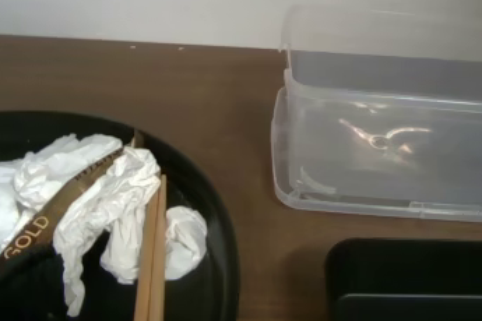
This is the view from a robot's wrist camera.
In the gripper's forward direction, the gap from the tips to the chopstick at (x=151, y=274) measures 12.8 cm.
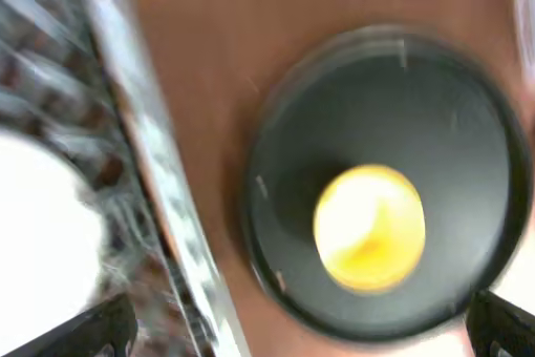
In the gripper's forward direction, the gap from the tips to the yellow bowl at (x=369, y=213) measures 26.8 cm.
